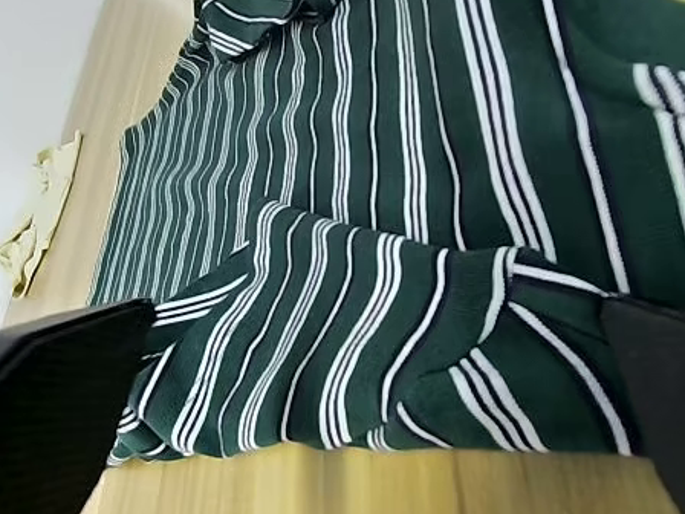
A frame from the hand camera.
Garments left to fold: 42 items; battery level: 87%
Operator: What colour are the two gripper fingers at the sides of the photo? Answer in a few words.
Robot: Black.
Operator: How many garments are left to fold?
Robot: There are 42 items left to fold.
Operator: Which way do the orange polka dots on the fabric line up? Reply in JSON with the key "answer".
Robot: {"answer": "The fabric has no orange polka dots; it has white stripes."}
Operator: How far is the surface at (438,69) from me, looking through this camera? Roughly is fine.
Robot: 16 cm
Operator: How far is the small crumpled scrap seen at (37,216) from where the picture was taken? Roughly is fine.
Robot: 66 cm
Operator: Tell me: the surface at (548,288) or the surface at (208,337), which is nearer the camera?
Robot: The surface at (548,288)
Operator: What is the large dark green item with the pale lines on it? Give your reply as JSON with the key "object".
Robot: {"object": "a piece of striped fabric, likely a garment"}
